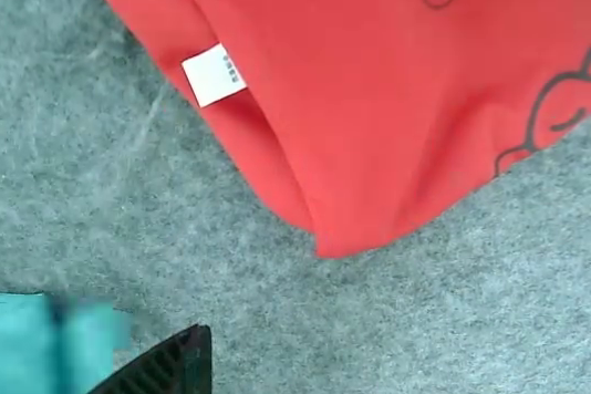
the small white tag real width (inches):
0.5
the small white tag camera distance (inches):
5.9
